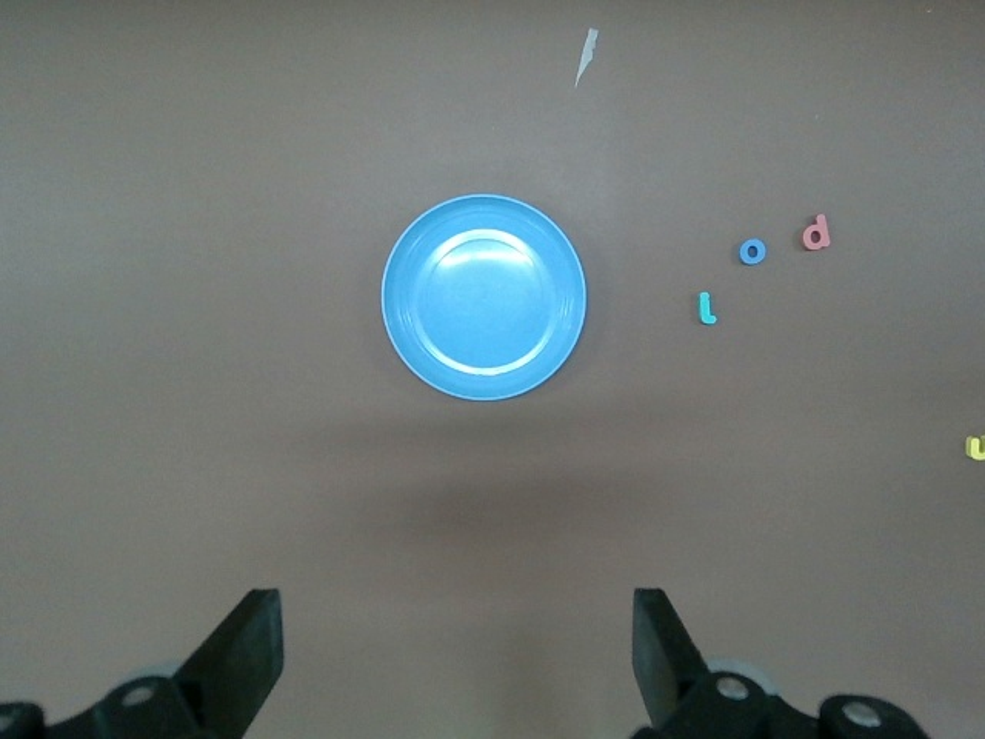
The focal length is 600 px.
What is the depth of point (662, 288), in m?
0.595
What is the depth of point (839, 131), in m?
0.570
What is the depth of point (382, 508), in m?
0.632
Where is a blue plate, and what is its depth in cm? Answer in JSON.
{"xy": [484, 277], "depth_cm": 59.1}
